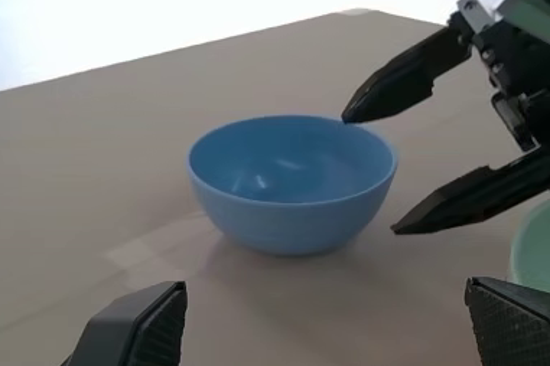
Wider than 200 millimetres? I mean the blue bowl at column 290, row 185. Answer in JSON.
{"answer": false}
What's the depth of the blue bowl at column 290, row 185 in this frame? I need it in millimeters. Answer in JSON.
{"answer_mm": 403}
